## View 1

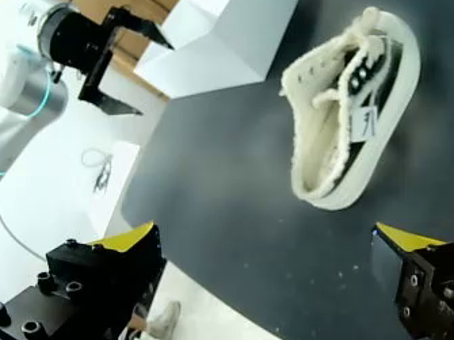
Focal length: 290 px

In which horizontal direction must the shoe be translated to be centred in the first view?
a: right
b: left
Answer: b
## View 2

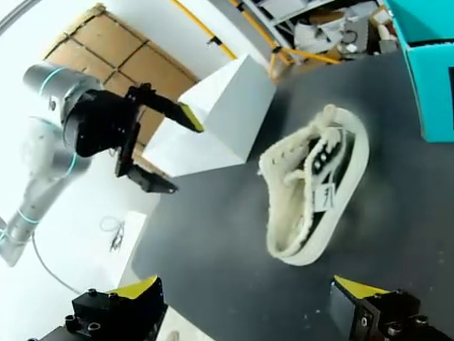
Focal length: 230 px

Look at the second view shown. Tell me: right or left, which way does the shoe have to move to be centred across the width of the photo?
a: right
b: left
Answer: b
